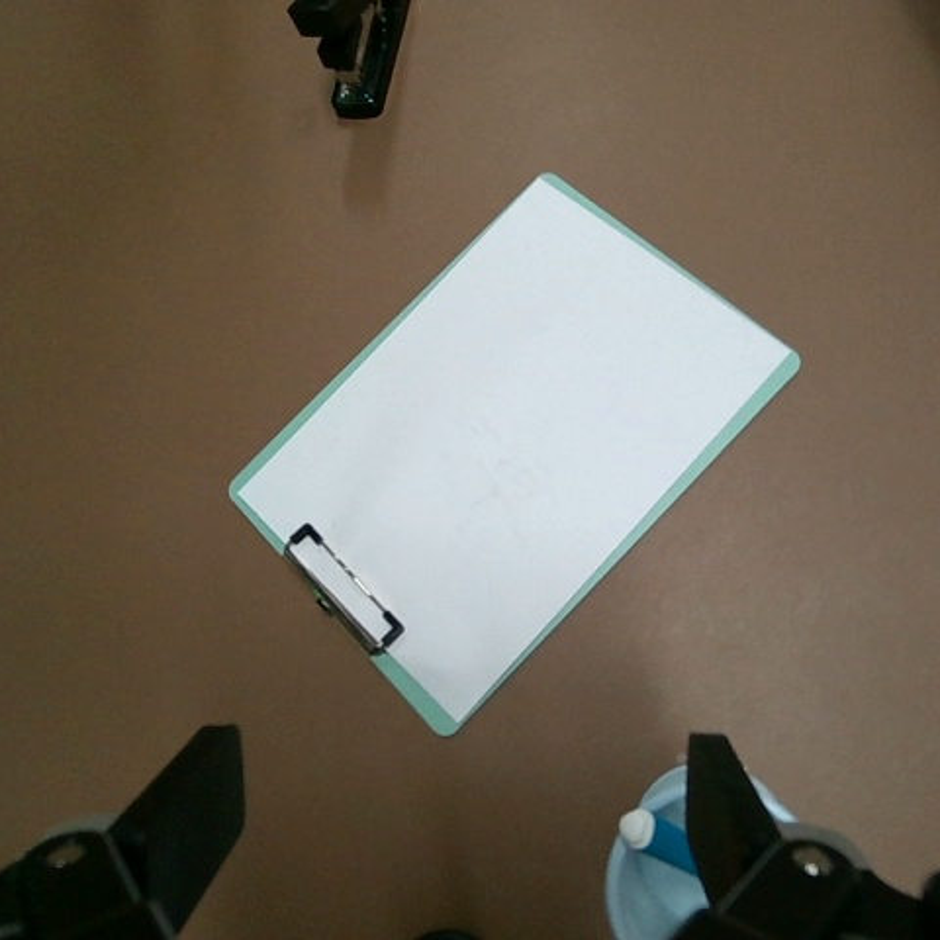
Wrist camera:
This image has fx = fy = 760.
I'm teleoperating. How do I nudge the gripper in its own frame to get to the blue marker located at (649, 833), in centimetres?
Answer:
Right 6.2 cm / down 9.6 cm / forward 12.1 cm.
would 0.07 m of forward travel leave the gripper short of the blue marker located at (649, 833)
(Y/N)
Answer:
Y.
